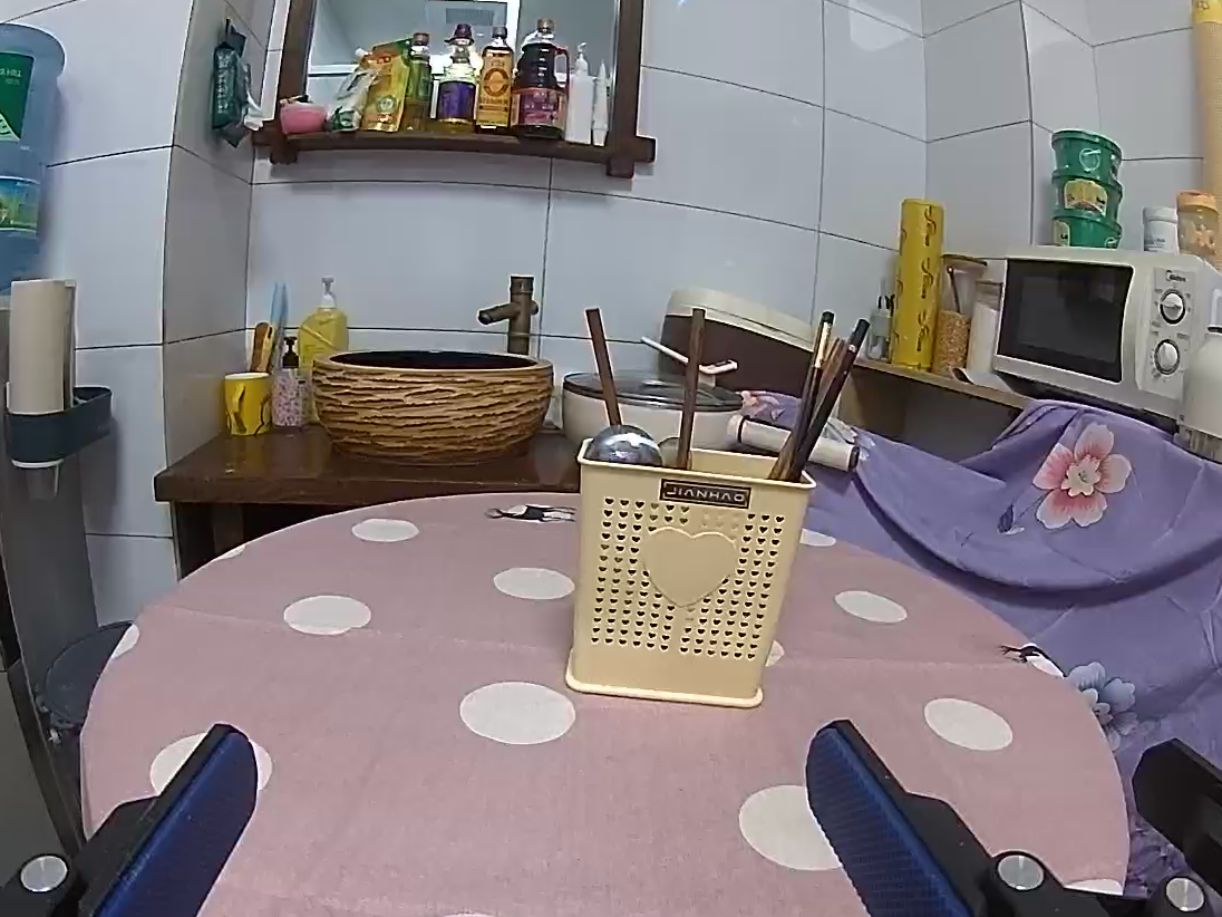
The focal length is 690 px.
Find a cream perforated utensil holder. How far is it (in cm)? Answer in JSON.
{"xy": [686, 557], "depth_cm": 40.1}
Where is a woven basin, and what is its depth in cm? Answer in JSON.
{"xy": [382, 405], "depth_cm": 91.8}
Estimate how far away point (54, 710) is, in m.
0.734
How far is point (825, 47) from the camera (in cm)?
115.1
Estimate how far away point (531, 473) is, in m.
0.982
